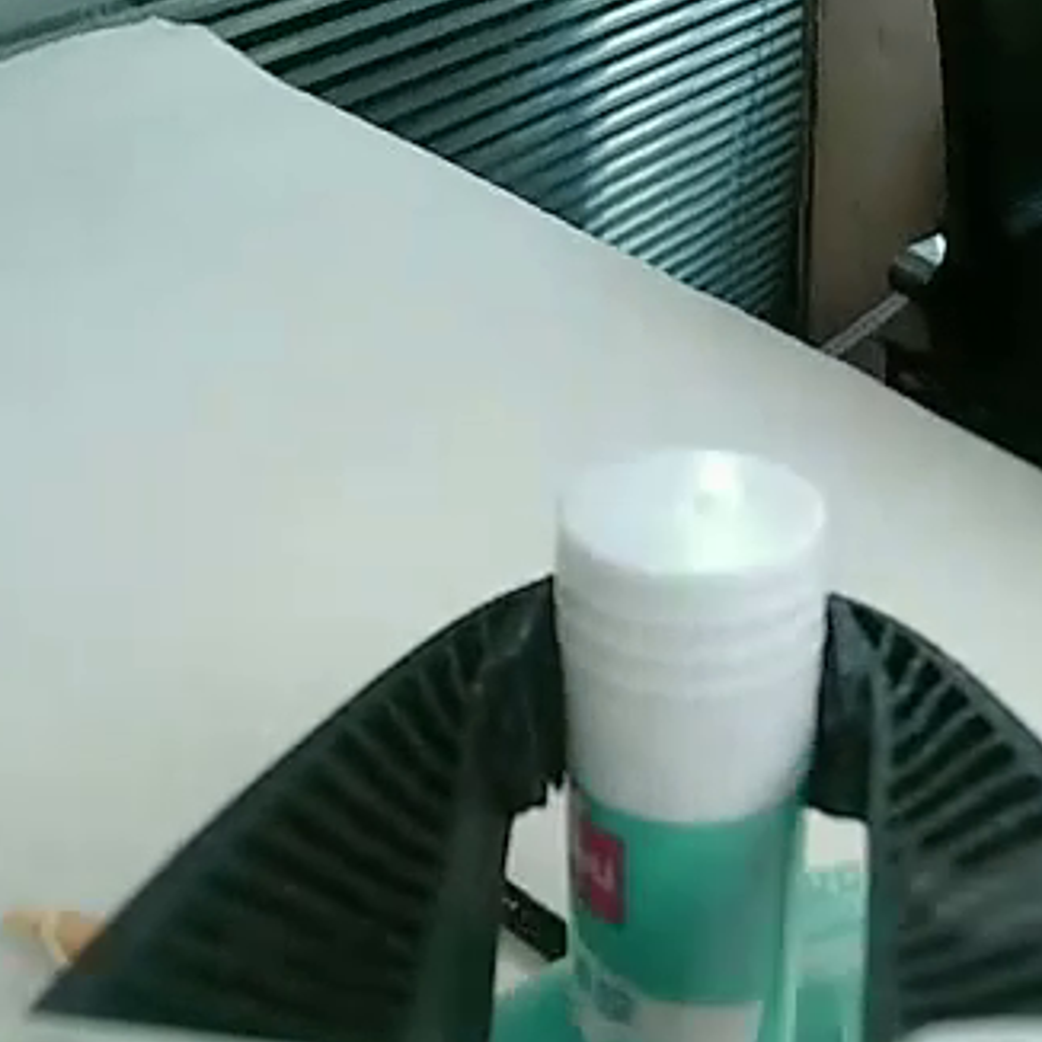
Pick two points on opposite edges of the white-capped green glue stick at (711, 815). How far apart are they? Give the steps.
Physical size ≈ 2.1 cm
Endpoints: (567, 815), (797, 815)
Size in pixels = 797 - 567 = 230 px
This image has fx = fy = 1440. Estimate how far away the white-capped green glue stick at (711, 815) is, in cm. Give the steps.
Depth = focal length × physical size / size in pixels = 1440 × 2.1 / 230 = 13.1 cm
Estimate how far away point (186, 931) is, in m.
0.090
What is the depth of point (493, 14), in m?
0.968
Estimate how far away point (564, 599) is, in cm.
12.6
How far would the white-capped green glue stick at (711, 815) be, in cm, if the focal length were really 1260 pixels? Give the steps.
Depth = focal length × physical size / size in pixels = 1260 × 2.1 / 230 = 11.5 cm
